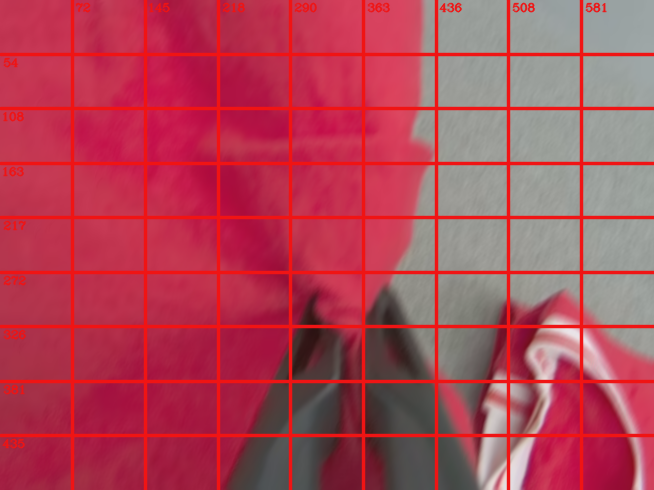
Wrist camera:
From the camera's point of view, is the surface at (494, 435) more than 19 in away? no
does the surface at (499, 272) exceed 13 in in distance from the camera no
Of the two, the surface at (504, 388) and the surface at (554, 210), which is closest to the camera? Between the surface at (504, 388) and the surface at (554, 210), the one closer to the camera is the surface at (504, 388).
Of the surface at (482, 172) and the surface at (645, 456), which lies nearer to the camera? Of the two, the surface at (482, 172) and the surface at (645, 456), the one nearest the camera is the surface at (645, 456).
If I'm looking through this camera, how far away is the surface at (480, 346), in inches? From the viewpoint of this photo, the surface at (480, 346) is 9.4 in away.
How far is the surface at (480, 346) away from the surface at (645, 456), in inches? The straight-line distance between the surface at (480, 346) and the surface at (645, 456) is 3.2 in.
